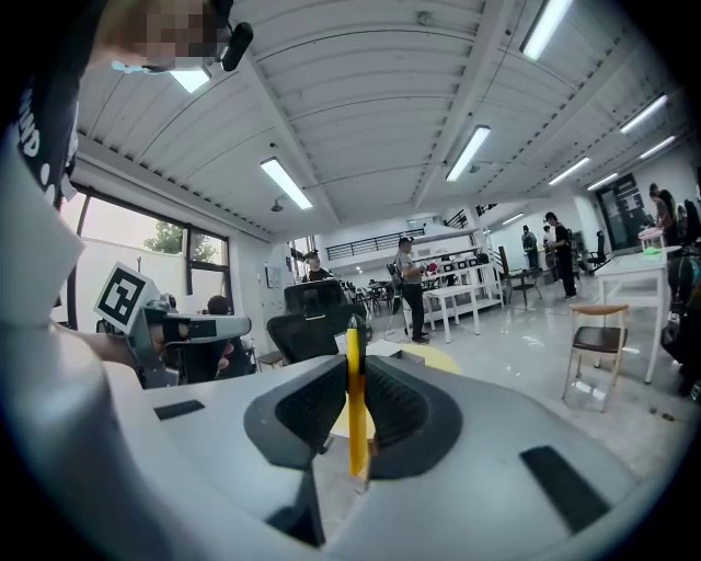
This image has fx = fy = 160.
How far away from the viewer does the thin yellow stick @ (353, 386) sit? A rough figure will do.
The camera is 4in from the thin yellow stick @ (353, 386).

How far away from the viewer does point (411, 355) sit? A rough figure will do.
The camera is 22in from point (411, 355).

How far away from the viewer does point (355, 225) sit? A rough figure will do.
The camera is 161in from point (355, 225).

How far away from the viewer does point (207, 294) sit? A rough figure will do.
The camera is 99in from point (207, 294).

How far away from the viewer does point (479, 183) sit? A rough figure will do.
The camera is 118in from point (479, 183).

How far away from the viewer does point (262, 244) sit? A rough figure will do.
The camera is 155in from point (262, 244).

